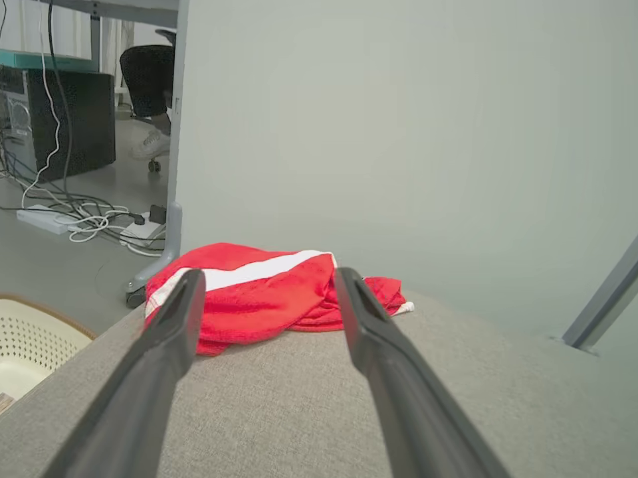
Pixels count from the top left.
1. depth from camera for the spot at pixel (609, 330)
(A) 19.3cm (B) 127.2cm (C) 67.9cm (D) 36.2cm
(C)
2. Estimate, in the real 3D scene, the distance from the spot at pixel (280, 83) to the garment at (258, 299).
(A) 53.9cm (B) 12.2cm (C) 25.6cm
(A)
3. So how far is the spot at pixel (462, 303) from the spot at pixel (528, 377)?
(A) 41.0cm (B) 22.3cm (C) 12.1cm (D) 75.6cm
(A)
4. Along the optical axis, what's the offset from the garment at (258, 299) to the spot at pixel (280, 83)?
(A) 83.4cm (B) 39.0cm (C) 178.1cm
(B)
